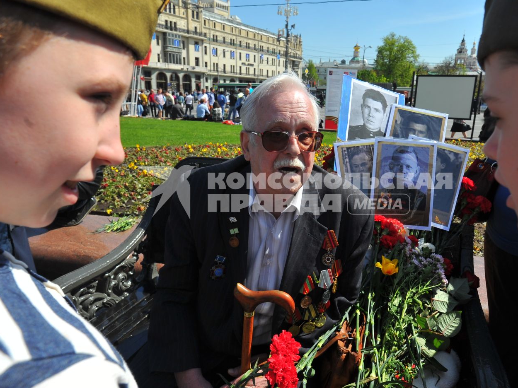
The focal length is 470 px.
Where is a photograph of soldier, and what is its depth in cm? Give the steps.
Pixel: (404, 181)
Endpoints: (398, 140), (411, 228)
Span in pixels = √((411 − 398)² + (228 − 140)²) = 89 px
Physical span ≈ 20.7 cm
Depth = focal length × physical span / span in pixels = 470 × 20.7 / 89 = 109.3 cm
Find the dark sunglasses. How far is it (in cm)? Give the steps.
Pixel: (284, 137)
Endpoints: (247, 131), (322, 139)
Span in pixels = √((322 − 247)² + (139 − 131)²) = 75 px
Physical span ≈ 14.5 cm
Depth = focal length × physical span / span in pixels = 470 × 14.5 / 75 = 90.9 cm
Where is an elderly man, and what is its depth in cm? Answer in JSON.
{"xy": [253, 251], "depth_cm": 90.9}
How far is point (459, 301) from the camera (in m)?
0.933
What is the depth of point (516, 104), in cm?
41.5
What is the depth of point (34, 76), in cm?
37.8
